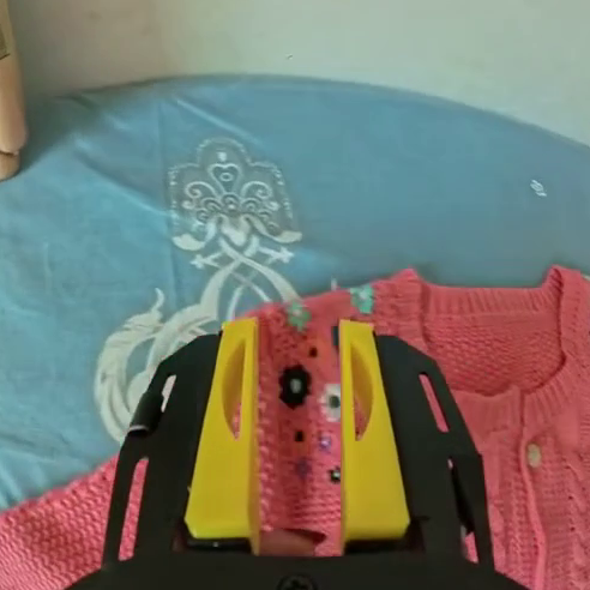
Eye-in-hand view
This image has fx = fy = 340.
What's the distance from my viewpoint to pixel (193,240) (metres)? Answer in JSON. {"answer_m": 0.258}
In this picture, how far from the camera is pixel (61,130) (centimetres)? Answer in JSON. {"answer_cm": 28.5}
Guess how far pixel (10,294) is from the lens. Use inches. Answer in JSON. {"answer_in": 8.6}
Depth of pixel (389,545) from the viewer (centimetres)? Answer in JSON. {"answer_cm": 5.6}
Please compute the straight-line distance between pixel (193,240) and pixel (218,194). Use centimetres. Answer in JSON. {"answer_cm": 4.8}
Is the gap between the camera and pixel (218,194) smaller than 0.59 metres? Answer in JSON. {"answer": true}
